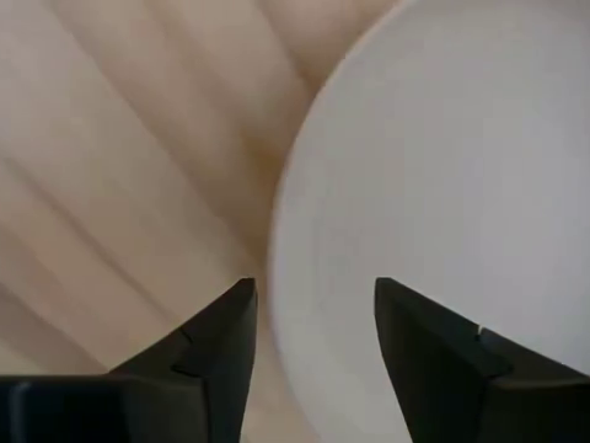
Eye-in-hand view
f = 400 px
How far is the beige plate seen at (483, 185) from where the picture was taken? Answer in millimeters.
184
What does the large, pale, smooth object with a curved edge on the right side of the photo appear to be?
It appears to be a round plate.
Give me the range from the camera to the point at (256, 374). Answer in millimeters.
177
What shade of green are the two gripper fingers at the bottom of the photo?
The gripper fingers aren't green; they are black.
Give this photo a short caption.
Gripper above a plate on a wood-look surface
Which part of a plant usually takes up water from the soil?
The roots
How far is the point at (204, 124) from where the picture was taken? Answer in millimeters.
147
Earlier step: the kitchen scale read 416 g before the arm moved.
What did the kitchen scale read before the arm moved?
416 g
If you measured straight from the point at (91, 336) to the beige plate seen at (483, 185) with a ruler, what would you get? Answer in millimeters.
177
